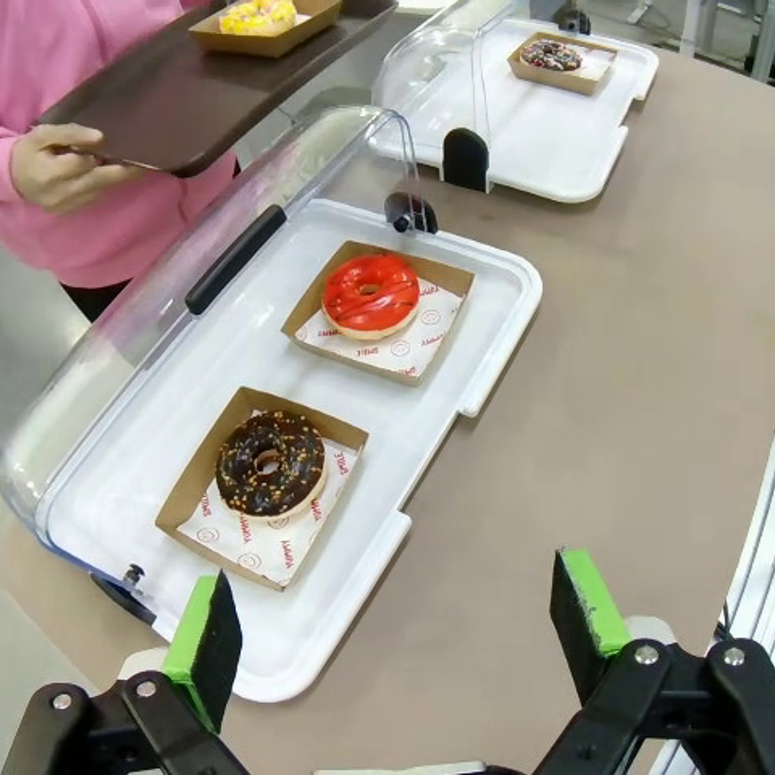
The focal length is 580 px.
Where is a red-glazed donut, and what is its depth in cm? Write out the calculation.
Position in the image: (372, 291)
Edges: (323, 297), (418, 297)
Size in the image = 418 − 323 = 95 px
Real size ≈ 8.8 cm
Distance = focal length × real size ÷ size in the image = 580 × 8.8 ÷ 95 = 53.7 cm
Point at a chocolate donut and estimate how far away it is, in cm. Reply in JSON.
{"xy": [272, 459], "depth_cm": 46.1}
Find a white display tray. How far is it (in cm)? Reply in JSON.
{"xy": [99, 507], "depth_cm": 49.2}
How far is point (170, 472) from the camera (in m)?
0.50
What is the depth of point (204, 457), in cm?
47.5
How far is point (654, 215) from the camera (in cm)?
59.6
